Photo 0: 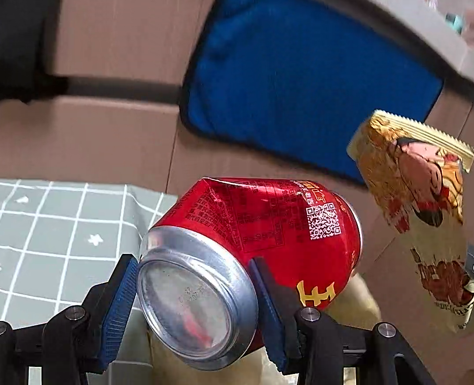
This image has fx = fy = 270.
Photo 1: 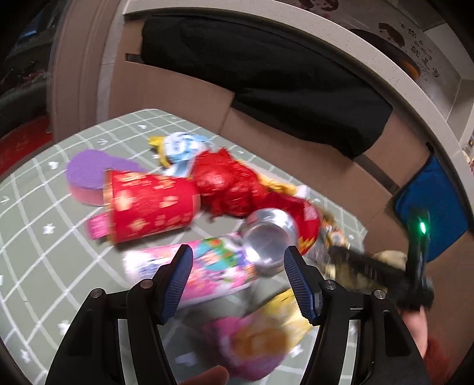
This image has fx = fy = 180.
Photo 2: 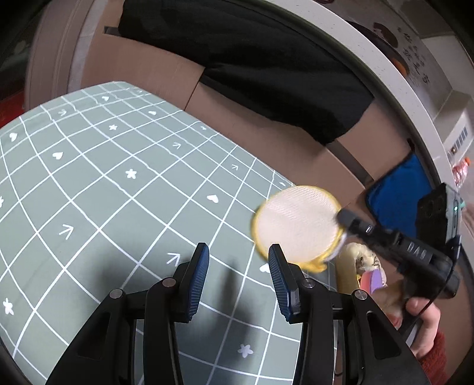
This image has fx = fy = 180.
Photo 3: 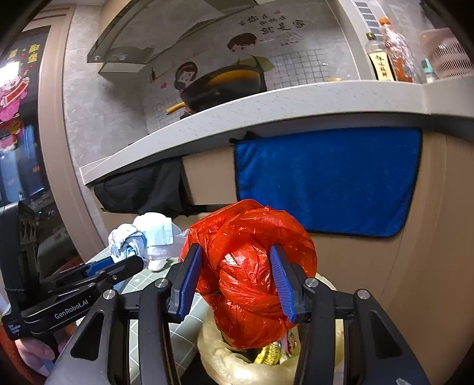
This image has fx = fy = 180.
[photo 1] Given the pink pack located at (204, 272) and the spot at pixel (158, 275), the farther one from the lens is the pink pack located at (204, 272).
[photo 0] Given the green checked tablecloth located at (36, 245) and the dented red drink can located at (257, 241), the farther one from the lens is the green checked tablecloth.
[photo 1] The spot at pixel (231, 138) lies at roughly 41 centimetres from the camera.
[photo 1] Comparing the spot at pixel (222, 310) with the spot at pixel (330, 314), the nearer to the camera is the spot at pixel (330, 314).
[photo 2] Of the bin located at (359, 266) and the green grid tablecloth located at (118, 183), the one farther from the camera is the bin.
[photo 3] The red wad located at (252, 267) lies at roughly 11 centimetres from the camera.
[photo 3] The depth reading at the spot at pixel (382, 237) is 28 centimetres.
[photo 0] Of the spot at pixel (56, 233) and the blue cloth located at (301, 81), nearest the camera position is the spot at pixel (56, 233).
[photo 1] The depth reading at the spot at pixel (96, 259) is 12 centimetres.
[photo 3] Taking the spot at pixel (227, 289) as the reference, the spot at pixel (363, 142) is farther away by 14 centimetres.
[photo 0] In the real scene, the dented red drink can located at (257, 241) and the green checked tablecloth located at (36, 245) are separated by 22 centimetres, point to point.
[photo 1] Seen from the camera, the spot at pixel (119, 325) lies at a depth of 9 centimetres.
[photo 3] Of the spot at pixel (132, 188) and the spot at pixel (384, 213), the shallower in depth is the spot at pixel (384, 213).
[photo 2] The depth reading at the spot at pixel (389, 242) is 16 centimetres.
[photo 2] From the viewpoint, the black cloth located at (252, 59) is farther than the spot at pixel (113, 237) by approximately 13 centimetres.
